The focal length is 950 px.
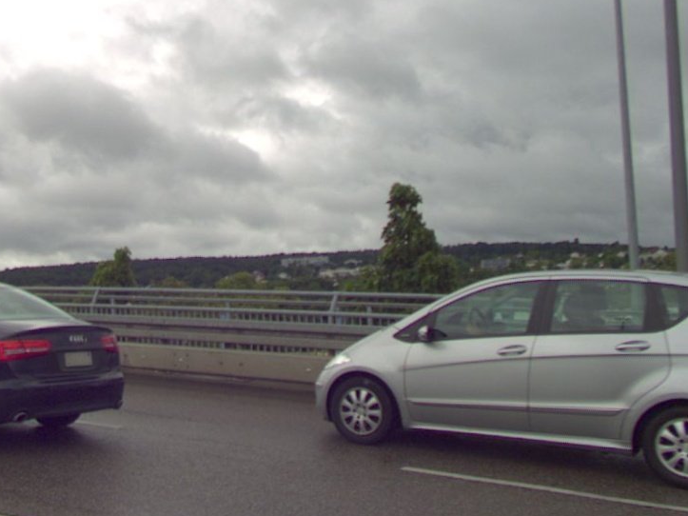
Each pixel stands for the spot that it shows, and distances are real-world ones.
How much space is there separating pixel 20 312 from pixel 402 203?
887 centimetres

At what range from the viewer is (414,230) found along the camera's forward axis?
14957 millimetres

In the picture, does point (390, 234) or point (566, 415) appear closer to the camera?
point (566, 415)

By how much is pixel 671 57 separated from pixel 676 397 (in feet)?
14.5

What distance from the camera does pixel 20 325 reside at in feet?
27.8

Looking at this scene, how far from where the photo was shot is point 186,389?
24.3 ft

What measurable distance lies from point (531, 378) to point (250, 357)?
16.7ft

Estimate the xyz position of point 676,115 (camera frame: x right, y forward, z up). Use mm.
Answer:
(3200, 10606, 1388)

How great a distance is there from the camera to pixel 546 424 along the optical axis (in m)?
8.12

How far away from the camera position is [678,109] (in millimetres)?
10684

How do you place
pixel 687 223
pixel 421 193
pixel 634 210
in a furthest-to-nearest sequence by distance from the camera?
pixel 421 193 → pixel 634 210 → pixel 687 223

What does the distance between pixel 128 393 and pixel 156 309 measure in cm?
921

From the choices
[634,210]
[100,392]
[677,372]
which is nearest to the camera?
[100,392]

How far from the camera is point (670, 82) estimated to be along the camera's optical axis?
1072 cm

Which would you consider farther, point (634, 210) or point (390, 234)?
point (390, 234)

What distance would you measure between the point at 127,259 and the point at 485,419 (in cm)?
1076

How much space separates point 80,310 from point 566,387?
156 inches

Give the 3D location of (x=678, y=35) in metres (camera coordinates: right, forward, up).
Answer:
(3.28, 10.79, 2.21)

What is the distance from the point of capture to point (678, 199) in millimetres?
10763

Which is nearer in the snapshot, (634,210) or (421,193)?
(634,210)

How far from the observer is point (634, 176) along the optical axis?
46.6 ft

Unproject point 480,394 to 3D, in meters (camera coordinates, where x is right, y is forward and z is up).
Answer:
(1.06, 8.36, -1.10)

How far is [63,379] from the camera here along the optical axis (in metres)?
6.81
